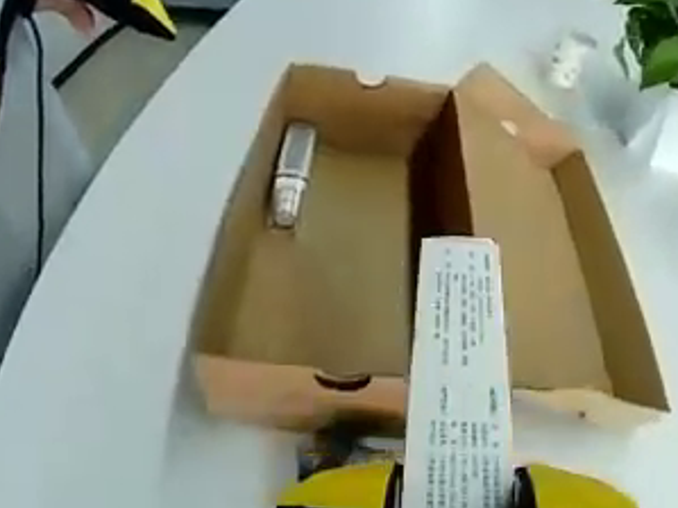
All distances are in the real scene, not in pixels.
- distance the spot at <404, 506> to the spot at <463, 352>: 4.7 cm
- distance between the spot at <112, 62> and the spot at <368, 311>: 215.9 cm
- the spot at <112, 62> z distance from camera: 195.1 cm
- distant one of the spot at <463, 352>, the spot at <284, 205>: the spot at <284, 205>
